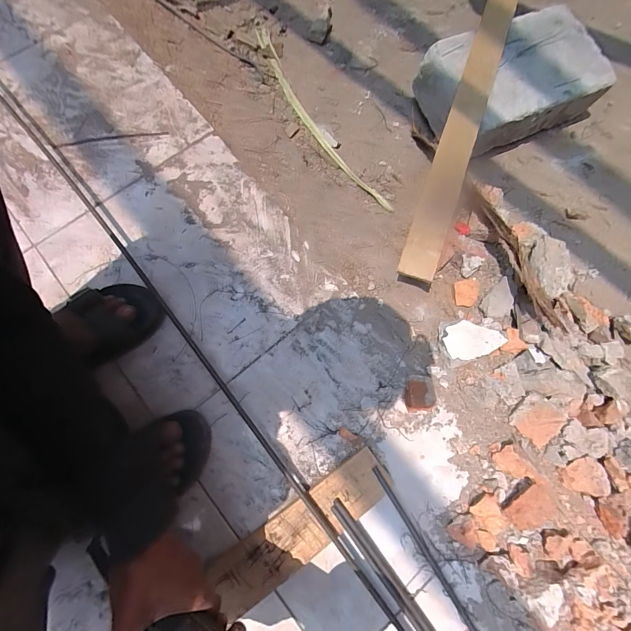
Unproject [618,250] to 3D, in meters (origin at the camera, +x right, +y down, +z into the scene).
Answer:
(0.583, -0.126, 0.635)

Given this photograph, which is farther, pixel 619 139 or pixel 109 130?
pixel 619 139

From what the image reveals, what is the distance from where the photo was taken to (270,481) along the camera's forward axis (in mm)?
488

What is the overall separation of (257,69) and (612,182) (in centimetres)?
79.0

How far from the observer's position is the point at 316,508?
1.537 ft

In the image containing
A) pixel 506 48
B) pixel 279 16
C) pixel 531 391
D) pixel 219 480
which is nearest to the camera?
pixel 219 480

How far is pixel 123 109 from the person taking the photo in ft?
2.064

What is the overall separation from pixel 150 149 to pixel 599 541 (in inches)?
37.43

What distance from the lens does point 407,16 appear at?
77.7 cm

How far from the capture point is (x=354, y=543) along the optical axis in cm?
46.4

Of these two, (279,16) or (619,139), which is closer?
(619,139)

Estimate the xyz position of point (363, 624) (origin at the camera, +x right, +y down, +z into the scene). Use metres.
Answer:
(0.065, 0.418, 0.445)

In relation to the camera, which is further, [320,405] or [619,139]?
[619,139]

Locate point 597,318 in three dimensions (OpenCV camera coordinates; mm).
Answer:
(501, 5, 586)

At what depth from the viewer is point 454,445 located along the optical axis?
0.504 metres

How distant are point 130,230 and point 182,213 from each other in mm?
92

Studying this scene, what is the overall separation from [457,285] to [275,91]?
0.573m

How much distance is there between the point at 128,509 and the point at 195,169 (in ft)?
1.826

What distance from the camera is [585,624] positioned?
442mm

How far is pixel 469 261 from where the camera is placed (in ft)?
1.939

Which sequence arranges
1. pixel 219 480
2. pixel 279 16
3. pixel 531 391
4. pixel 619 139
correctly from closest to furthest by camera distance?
1. pixel 219 480
2. pixel 531 391
3. pixel 619 139
4. pixel 279 16

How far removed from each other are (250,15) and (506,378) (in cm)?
93.7

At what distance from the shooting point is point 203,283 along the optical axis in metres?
0.556
